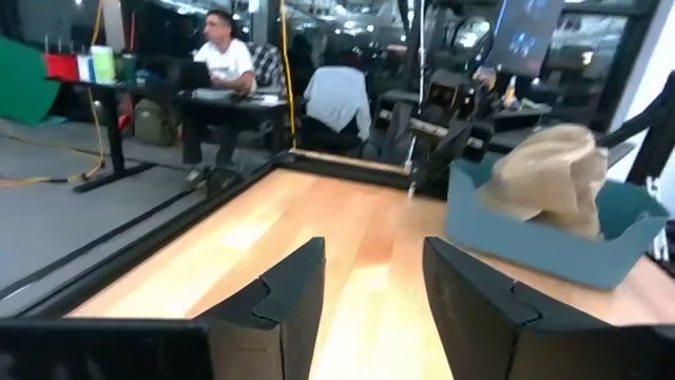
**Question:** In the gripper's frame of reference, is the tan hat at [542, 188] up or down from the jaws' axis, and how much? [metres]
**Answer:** Go 0.096 metres down.

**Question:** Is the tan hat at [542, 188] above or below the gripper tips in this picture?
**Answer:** In the picture, the tan hat at [542, 188] is above the gripper tips.

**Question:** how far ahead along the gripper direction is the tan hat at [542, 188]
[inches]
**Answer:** Estimated 13.5 inches.

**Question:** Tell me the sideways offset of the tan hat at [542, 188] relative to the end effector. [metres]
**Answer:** It's 0.264 metres to the right.

